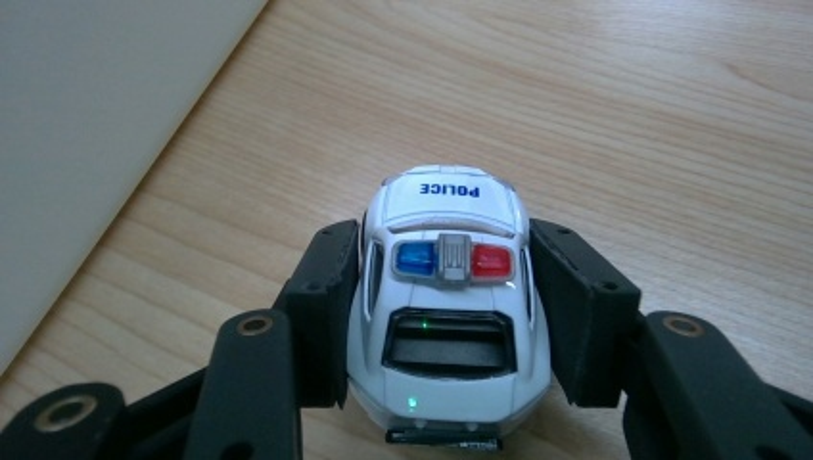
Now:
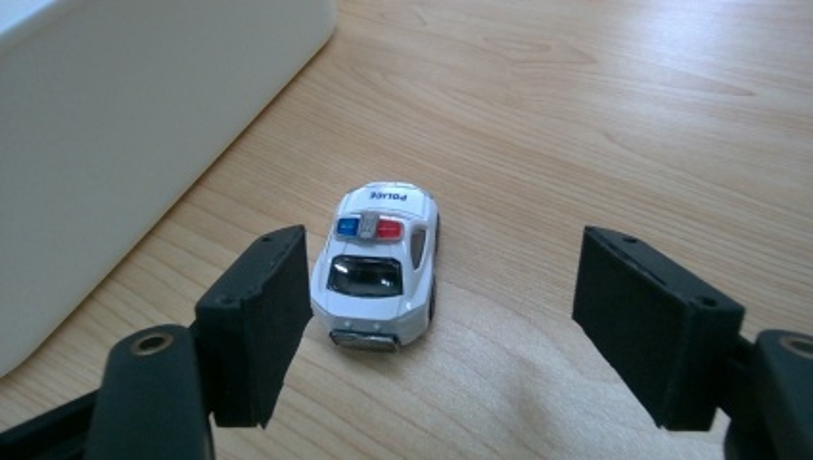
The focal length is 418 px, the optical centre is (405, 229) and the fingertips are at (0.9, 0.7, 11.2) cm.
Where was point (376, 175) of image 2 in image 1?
[397, 157]
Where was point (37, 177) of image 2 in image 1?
out of view
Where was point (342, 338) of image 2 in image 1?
[406, 440]
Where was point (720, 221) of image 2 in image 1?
out of view
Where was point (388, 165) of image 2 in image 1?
[411, 140]
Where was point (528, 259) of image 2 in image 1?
[642, 276]
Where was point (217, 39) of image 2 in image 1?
out of view
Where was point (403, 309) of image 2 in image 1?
[519, 399]
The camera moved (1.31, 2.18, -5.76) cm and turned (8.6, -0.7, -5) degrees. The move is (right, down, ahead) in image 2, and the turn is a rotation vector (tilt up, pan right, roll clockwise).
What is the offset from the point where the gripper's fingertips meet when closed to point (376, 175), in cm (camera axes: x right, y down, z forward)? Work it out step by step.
Match in image 1: (397, 157)
Lens distortion: small
With the camera's turn undone = (397, 157) rotated by (-8.6, 0.7, 5) degrees = (406, 220)
Disparity in y = 220 - 175 = 45 px
Pixels from centre = 220 - 229 = -9 px
Depth = (focal length * move down - pixels from centre * move ahead) / disparity = (418 * 2.18 - (-9) * (-5.76)) / 45 = (911.24 - 51.84) / 45 = 859.4 / 45 = 19.1 cm
Right of the camera = (x - centre x) * depth / focal length = (376 - 405) * 19.1 / 418 = -1.3 cm
Down from the camera = (y - centre y) * depth / focal length = (175 - 229) * 19.1 / 418 = -2.5 cm
From the fingertips = (right, down, depth) - fingertips = (-1.3, -2.5, 19.1) - (0.9, 0.7, 11.2) = (-2.2, -3.2, 7.9) cm
Would closing now pinch that exact spot? no
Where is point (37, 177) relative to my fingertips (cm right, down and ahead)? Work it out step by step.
Match in image 1: out of view, so can't triangulate
Estimated depth: about 13.0 cm
Right of the camera: about -11.6 cm
Down from the camera: about -1.6 cm
From the fingertips = (right, down, depth) - fingertips = (-11.6, -1.6, 13.0) - (0.9, 0.7, 11.2) = (-12.5, -2.3, 1.8) cm
Would closing now pinch that exact spot? no
